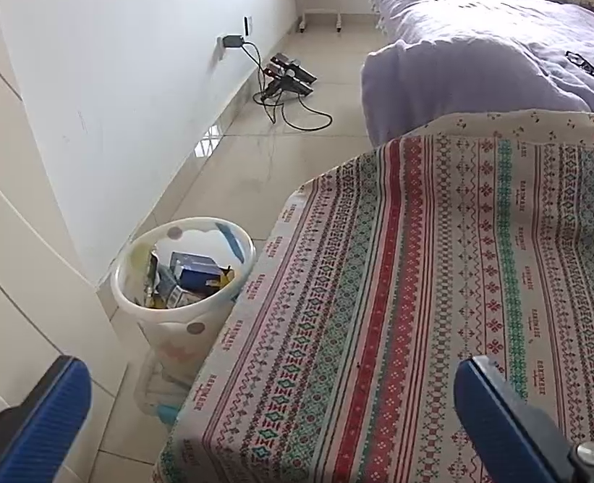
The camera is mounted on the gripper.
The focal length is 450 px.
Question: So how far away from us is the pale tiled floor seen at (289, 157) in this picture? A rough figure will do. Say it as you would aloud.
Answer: one thousand three hundred thirty-two millimetres

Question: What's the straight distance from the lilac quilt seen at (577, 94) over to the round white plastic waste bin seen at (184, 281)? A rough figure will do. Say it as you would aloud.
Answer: five hundred ninety-nine millimetres

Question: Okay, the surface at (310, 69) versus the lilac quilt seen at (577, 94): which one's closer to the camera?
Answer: the lilac quilt seen at (577, 94)

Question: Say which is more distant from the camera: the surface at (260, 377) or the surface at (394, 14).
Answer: the surface at (394, 14)

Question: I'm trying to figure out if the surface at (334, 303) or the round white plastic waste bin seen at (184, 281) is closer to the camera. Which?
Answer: the surface at (334, 303)

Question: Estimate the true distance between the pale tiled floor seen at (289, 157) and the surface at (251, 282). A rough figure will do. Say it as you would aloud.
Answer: nine hundred fourteen millimetres

